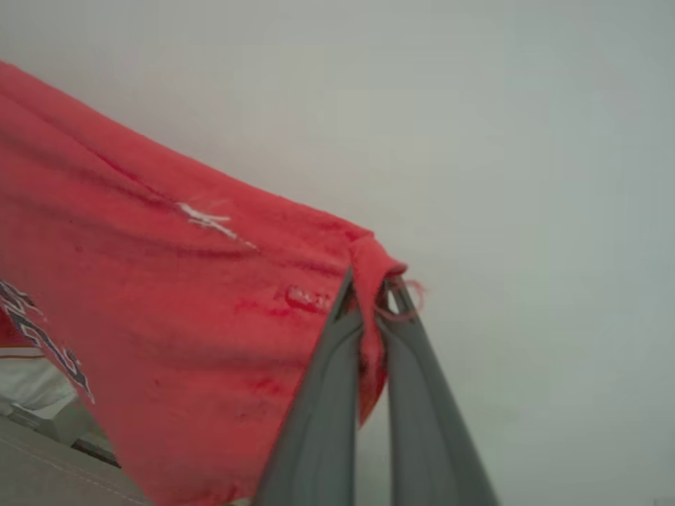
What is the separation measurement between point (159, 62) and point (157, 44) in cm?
1.1

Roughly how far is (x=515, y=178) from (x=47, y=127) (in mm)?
279

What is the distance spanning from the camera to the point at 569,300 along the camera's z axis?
0.256 meters

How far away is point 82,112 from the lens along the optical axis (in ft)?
0.622

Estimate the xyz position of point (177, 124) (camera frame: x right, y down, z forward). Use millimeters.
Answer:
(-121, -97, 270)

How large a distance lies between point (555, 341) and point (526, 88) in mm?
203

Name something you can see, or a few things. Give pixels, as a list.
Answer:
- jersey [130, 281]

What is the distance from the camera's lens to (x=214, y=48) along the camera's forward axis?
0.239 m

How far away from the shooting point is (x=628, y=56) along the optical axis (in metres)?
0.183

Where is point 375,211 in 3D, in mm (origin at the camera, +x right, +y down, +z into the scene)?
(29, -32, 262)

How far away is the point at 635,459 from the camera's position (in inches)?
12.09

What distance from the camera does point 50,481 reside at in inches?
11.84

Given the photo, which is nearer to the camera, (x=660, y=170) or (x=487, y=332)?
(x=660, y=170)

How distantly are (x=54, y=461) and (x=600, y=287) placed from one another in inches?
19.30

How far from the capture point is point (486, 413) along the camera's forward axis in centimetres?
32.3

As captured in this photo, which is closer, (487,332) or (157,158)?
(157,158)

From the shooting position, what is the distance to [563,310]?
0.260 metres

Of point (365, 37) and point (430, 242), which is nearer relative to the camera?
point (365, 37)
